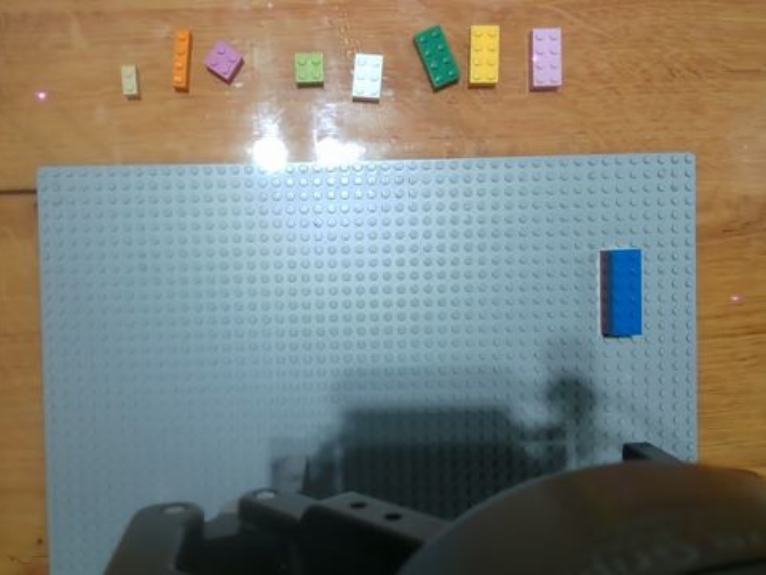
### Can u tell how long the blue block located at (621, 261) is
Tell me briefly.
That's around 0.048 m.

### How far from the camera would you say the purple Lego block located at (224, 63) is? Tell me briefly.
The camera is 0.412 m from the purple Lego block located at (224, 63).

